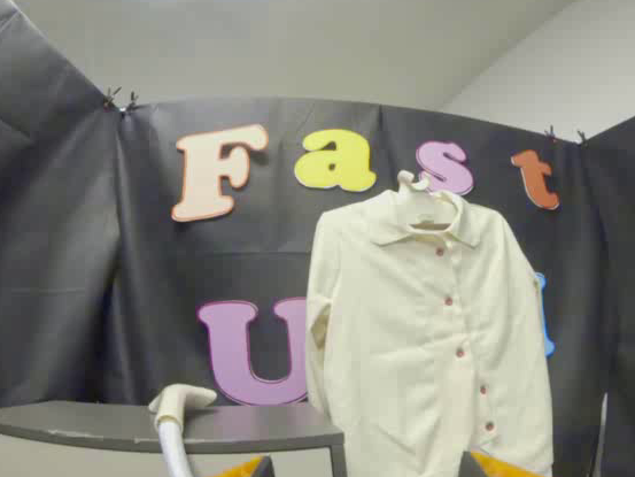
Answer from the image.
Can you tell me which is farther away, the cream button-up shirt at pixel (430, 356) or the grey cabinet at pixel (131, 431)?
the cream button-up shirt
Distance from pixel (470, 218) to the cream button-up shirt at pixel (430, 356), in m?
0.303 m
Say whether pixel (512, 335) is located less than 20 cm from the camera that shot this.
no
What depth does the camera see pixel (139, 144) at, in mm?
1024 mm
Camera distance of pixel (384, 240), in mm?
628 mm
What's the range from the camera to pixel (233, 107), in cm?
112.8 cm
